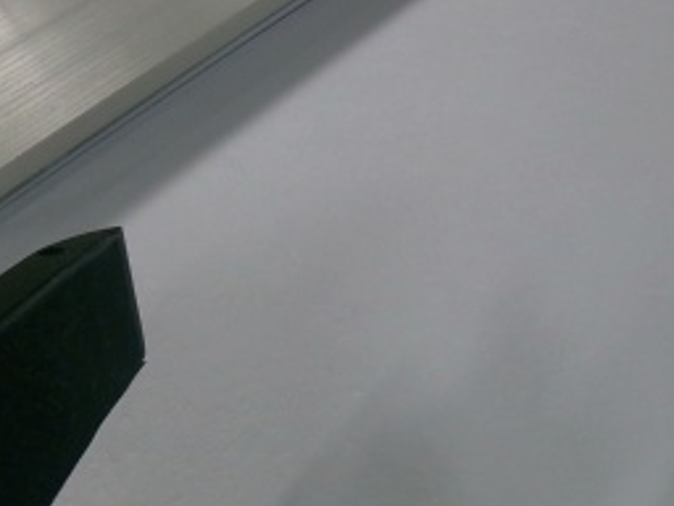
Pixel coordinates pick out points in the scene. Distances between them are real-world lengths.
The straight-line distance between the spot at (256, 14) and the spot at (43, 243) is 12.9 centimeters.
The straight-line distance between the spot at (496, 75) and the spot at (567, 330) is 11.5 centimeters.
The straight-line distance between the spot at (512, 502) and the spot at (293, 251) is 9.7 centimeters.
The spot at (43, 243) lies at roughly 19.7 centimeters from the camera.
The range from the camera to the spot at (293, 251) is 18.5 centimeters.
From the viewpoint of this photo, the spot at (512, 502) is 13.2 centimeters away.
